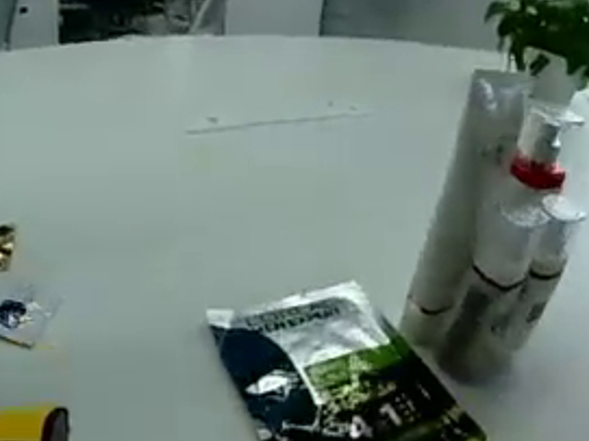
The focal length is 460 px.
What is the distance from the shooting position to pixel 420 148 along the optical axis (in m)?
0.60

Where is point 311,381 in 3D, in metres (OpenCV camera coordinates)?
(0.009, 0.096, 0.264)

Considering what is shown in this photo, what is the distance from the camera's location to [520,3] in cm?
90.9

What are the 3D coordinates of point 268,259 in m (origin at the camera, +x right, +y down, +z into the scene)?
(-0.021, 0.031, 0.367)

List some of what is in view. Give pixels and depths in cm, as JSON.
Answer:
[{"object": "green packet", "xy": [340, 407], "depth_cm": 25.0}, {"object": "white table", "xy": [166, 177], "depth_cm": 46.1}]

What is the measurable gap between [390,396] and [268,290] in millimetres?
122

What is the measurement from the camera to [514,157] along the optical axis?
0.27 meters

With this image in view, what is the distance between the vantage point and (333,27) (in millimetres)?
3771

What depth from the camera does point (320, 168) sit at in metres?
0.52

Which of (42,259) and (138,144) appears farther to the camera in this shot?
(138,144)

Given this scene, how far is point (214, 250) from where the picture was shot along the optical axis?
36.8cm

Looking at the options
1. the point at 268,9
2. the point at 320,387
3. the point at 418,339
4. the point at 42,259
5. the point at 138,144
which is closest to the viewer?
the point at 320,387

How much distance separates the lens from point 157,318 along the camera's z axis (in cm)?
29.8

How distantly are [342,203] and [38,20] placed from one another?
2153 mm

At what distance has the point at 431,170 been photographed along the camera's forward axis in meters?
0.55

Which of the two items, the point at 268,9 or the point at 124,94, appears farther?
the point at 268,9

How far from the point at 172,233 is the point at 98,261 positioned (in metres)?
0.07

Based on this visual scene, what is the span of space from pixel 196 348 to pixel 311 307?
87 mm
